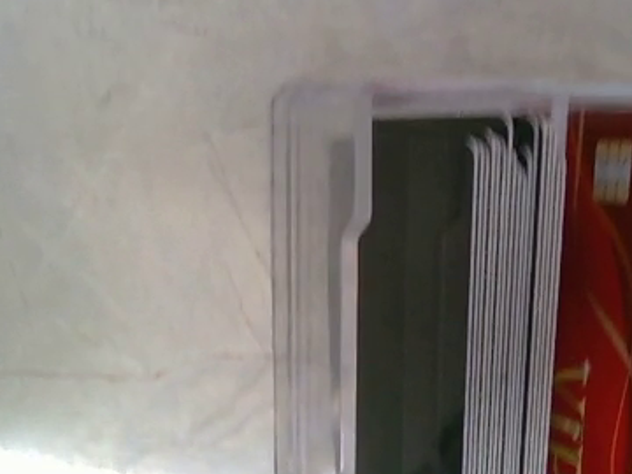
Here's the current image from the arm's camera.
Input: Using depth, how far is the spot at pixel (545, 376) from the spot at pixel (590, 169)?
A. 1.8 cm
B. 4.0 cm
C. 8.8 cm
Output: B. 4.0 cm
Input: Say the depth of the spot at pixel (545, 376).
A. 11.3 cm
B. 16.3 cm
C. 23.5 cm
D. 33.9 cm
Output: A. 11.3 cm
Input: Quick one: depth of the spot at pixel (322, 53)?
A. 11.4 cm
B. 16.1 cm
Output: B. 16.1 cm
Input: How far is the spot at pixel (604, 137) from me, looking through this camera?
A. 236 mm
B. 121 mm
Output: B. 121 mm
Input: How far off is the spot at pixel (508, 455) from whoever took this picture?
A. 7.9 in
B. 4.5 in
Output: B. 4.5 in
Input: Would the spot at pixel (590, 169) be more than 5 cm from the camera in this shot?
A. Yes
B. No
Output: A. Yes
